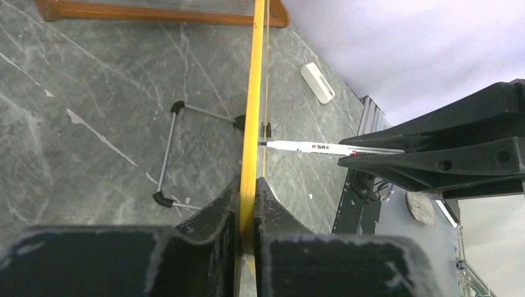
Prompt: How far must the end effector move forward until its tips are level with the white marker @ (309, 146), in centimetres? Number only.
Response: 6.5

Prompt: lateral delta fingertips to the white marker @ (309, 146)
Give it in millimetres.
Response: 46 right

